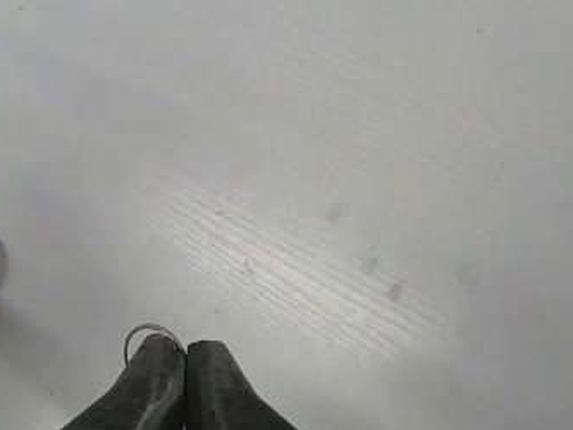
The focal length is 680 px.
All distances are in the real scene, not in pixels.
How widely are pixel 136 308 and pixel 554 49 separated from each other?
0.232 metres

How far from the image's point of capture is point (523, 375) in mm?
302

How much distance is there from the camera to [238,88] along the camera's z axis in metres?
0.353

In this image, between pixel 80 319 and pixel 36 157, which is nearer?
pixel 80 319

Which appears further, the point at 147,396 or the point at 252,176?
the point at 252,176

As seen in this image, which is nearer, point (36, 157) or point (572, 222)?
point (572, 222)

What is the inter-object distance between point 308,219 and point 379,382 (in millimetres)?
83

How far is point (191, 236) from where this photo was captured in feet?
1.109

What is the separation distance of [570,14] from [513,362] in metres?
0.162

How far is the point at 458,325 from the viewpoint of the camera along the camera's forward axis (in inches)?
12.22

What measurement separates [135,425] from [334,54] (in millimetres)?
286

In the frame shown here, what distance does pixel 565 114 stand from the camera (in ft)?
1.069

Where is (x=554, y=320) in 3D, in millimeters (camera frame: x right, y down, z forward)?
(115, 46, 306)

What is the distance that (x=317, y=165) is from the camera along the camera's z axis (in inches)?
13.27

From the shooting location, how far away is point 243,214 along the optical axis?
337mm

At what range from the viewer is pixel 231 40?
35.9 centimetres

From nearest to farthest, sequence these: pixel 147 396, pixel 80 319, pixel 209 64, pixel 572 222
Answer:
pixel 147 396 → pixel 572 222 → pixel 80 319 → pixel 209 64

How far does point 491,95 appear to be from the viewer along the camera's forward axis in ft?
1.092

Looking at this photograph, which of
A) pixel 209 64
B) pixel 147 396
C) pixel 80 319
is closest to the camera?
pixel 147 396

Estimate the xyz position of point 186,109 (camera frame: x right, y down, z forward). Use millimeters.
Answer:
(-53, -55, 354)

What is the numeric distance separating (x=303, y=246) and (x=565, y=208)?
116 millimetres

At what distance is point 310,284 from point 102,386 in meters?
0.116

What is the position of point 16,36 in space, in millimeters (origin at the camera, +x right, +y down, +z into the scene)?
(-156, -103, 381)
